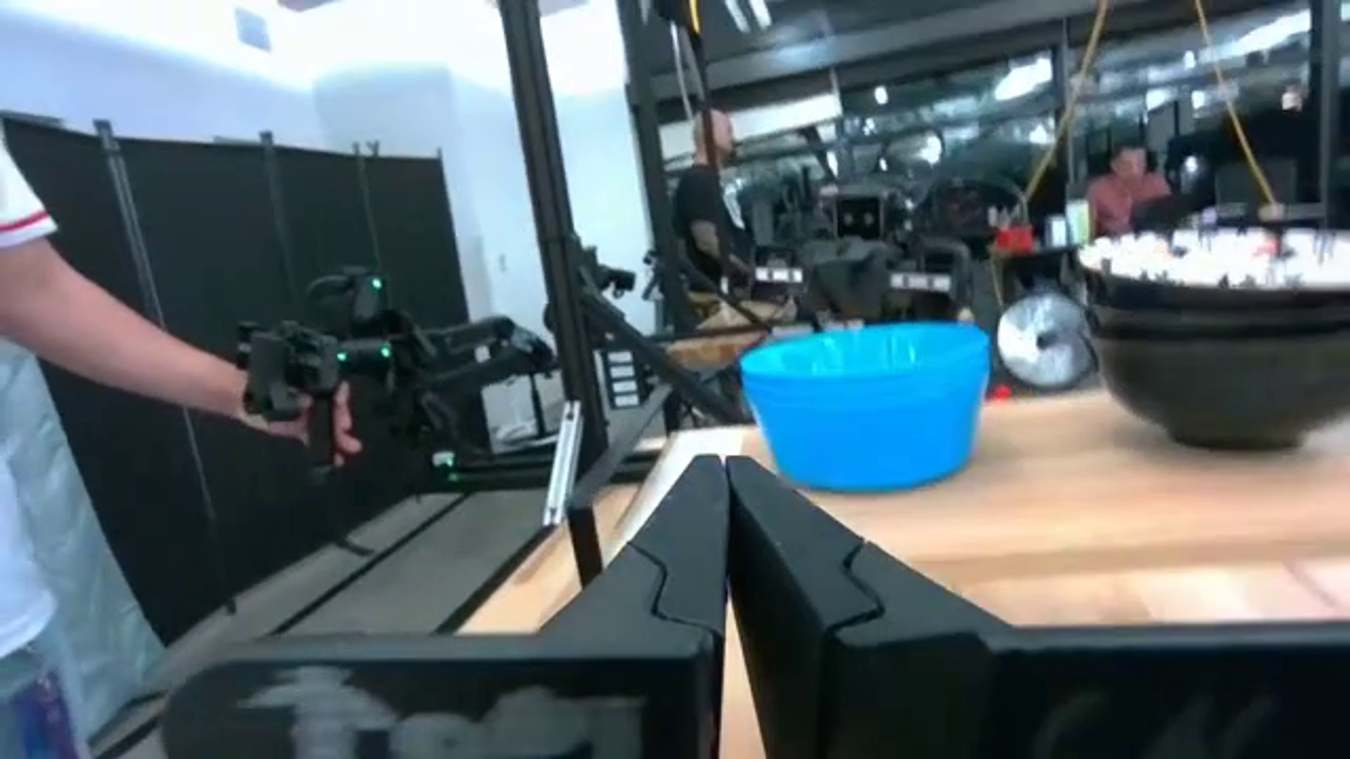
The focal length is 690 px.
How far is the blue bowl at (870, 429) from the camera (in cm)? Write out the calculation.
True size: about 10.3 cm
Edge pixels: (754, 407), (979, 407)
Size in pixels = 979 - 754 = 225 px
Depth = focal length * true size / size in pixels = 690 * 10.3 / 225 = 31.6 cm
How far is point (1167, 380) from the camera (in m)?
0.276
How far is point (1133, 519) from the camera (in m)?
0.254
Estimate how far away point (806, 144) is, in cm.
414.1
